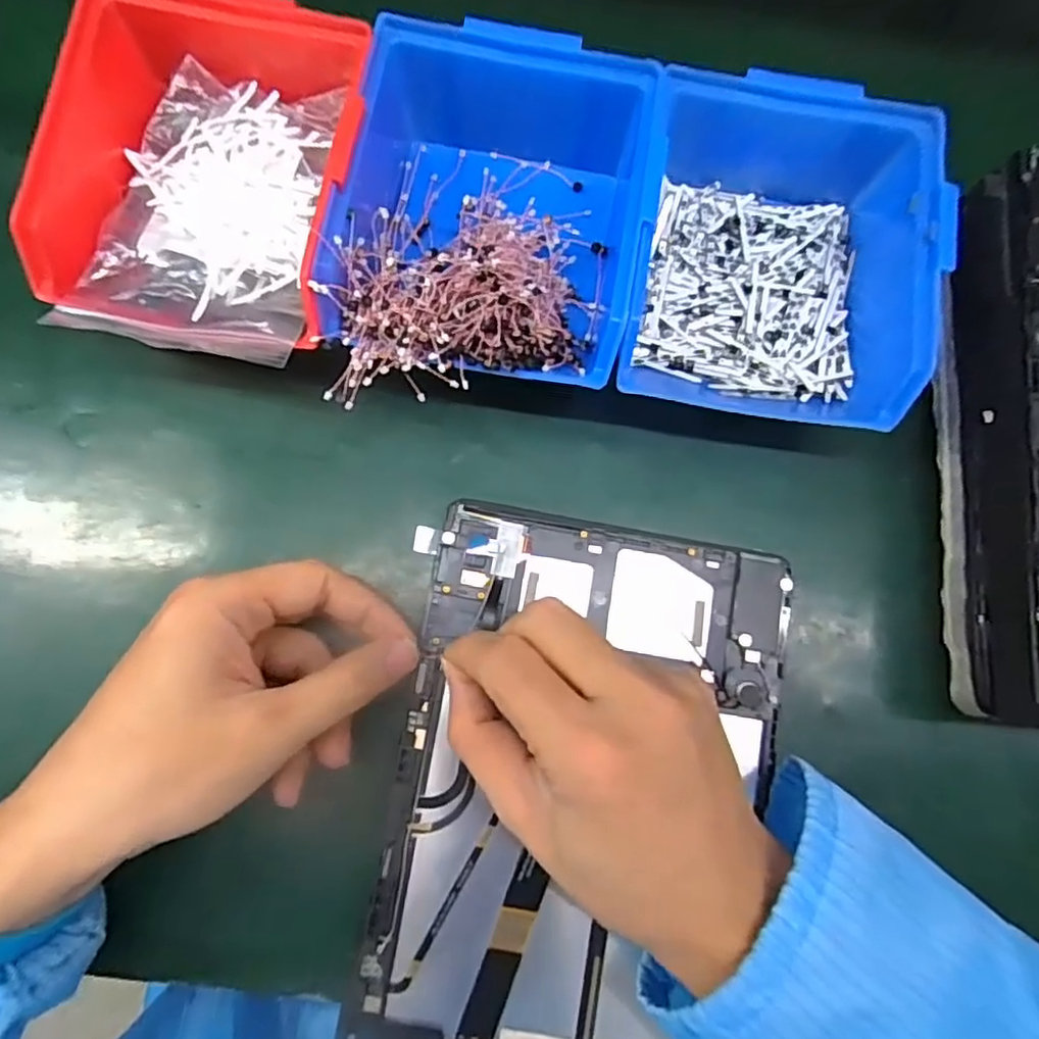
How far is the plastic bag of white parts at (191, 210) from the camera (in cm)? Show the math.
Edges: (201, 63), (144, 344)
True span ≈ 12.9 cm
Span in pixels = √((201 - 144)² + (344 - 63)²) = 287 px
Focal length ≈ 650 px
Distance from the camera = focal length · true span / span in pixels = 650 · 12.9 / 287 = 29.2 cm
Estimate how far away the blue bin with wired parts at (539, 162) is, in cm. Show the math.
Edges: (569, 37), (487, 371)
True span ≈ 15.4 cm
Span in pixels = √((569 - 487)² + (371 - 37)²) = 344 px
Distance from the camera = focal length · true span / span in pixels = 650 · 15.4 / 344 = 29.1 cm
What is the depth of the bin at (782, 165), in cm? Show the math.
Edges: (826, 80), (771, 419)
True span ≈ 15.7 cm
Span in pixels = √((826 - 771)² + (419 - 80)²) = 343 px
Distance from the camera = focal length · true span / span in pixels = 650 · 15.7 / 343 = 29.8 cm
